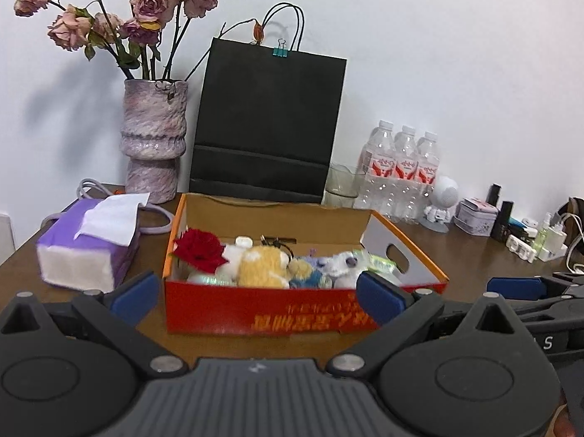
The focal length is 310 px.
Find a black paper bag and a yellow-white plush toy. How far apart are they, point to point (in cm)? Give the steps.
Black paper bag: at (268, 116), depth: about 54.8 cm
Yellow-white plush toy: at (263, 265), depth: about 34.1 cm
Difference in the image plane: about 22.4 cm
Depth difference = 54.8 - 34.1 = 20.7 cm
Straight-line distance = sqrt(difference in the image plane^2 + depth difference^2) = sqrt(22.4^2 + 20.7^2) = 30.5 cm
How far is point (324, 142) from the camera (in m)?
0.553
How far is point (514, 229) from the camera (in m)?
0.658
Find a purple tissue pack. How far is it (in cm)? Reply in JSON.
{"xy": [83, 263], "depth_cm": 29.9}
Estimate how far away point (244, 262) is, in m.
0.350
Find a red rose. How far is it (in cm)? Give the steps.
Position in the image: (201, 248)
Edges: (180, 236), (224, 263)
Span in pixels = sqrt((224 - 180)^2 + (263 - 236)^2) = 52 px
True span: about 5.6 cm
Depth = focal length * true span / span in pixels = 310 * 5.6 / 52 = 33.4 cm
